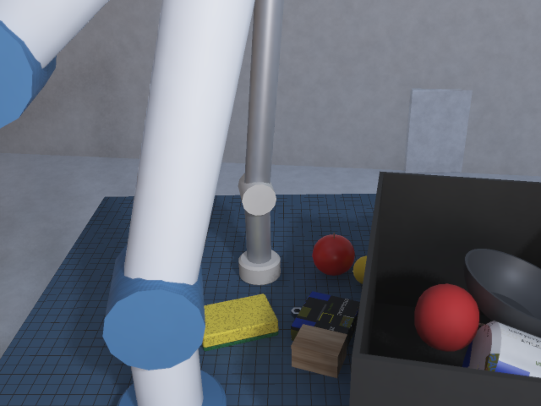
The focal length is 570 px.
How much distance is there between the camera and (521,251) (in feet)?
2.595

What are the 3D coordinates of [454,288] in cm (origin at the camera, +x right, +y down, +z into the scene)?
(18.4, 8.6, 57.5)

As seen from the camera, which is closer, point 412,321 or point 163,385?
point 163,385

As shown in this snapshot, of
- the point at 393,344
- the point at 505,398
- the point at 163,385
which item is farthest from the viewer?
the point at 393,344

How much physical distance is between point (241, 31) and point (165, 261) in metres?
0.221

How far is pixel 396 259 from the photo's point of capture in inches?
33.09

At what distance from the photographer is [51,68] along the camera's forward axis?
0.548 m

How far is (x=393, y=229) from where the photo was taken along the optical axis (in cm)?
82.0

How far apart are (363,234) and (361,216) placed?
0.071 meters

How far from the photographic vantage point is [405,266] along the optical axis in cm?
84.2

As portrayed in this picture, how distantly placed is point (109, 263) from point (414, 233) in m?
0.528

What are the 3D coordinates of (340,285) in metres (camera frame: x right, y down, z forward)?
(0.113, 0.134, 0.931)

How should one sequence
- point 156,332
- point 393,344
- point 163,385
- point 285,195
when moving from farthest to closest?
point 285,195 > point 393,344 > point 163,385 > point 156,332

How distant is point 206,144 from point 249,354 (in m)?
0.390

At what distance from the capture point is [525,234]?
2.555ft

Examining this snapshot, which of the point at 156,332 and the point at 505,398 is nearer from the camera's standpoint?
the point at 505,398

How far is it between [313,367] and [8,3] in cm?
54.6

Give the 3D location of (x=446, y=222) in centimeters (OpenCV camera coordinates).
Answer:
(24.5, 2.8, 79.7)

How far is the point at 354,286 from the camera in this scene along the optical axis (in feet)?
3.045

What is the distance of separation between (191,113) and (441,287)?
0.998 ft

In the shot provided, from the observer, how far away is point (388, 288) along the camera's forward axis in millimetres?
866

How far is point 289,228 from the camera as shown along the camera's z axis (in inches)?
43.45

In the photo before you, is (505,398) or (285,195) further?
(285,195)
